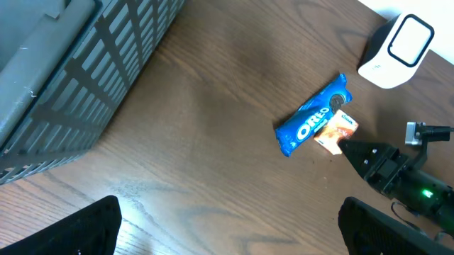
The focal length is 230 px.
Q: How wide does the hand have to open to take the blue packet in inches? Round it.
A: 2 inches
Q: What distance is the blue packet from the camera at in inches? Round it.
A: 16 inches
